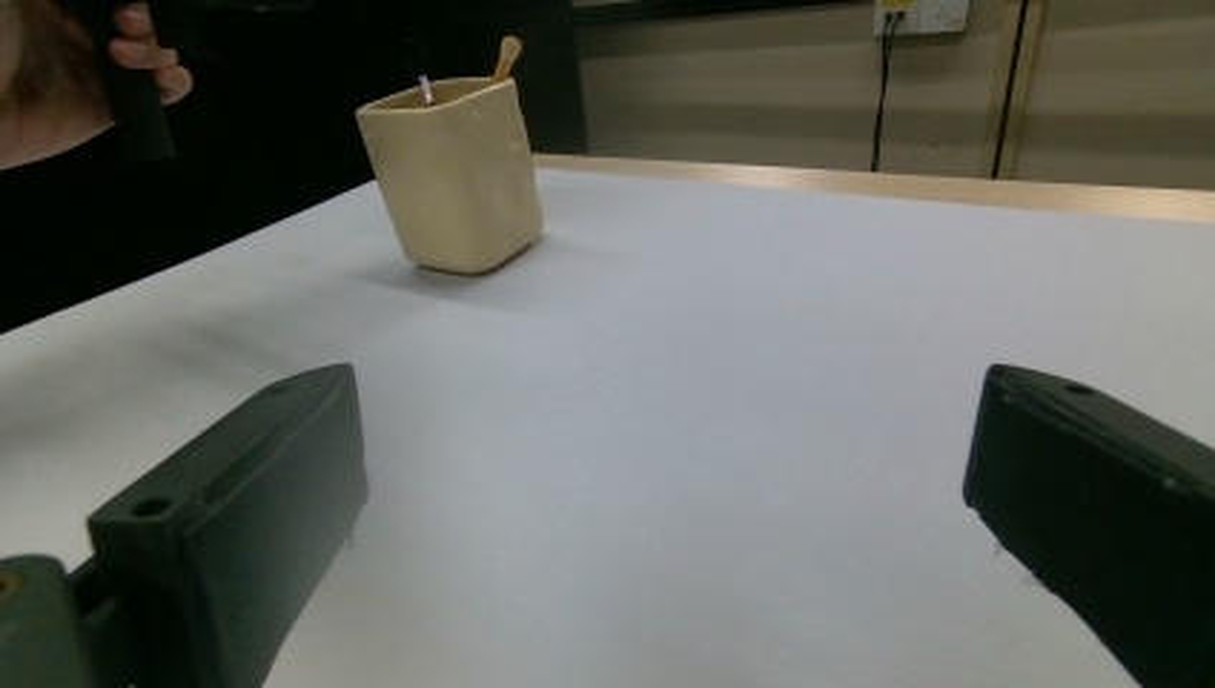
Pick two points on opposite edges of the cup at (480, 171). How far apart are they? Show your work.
Actual size ≈ 9.8 cm
Opposite edges: (386, 197), (532, 157)
Apparent size = √((532 − 386)² + (197 − 157)²) = 151 px
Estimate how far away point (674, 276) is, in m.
0.369
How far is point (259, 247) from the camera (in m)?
0.539
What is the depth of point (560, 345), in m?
0.325
